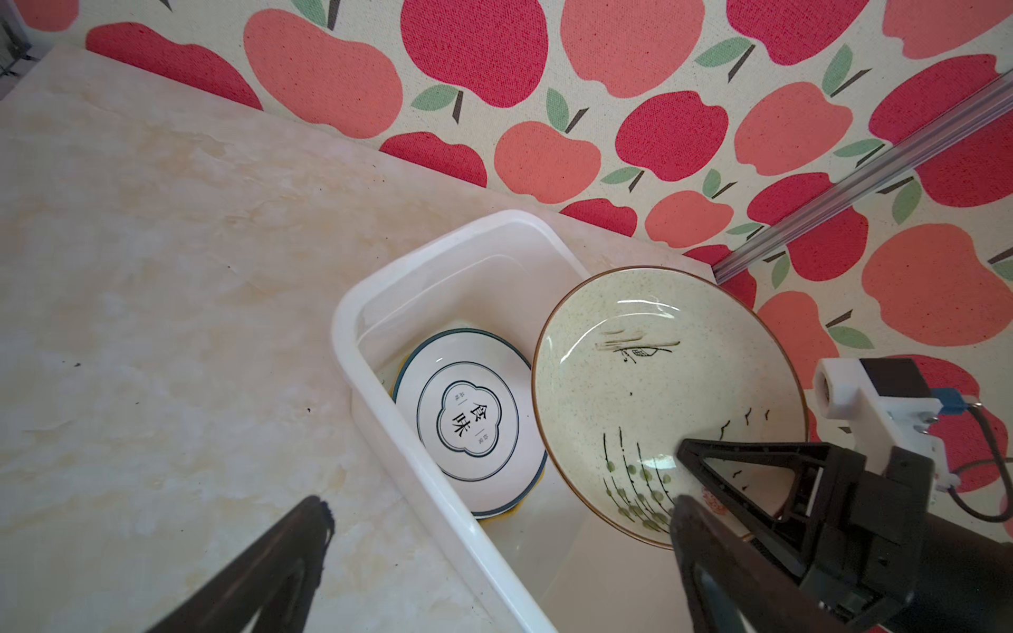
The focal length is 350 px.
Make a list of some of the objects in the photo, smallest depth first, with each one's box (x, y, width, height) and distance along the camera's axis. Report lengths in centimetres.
white plate: [393, 328, 154, 190]; 38.5 cm
white plastic bin: [332, 210, 353, 421]; 38.9 cm

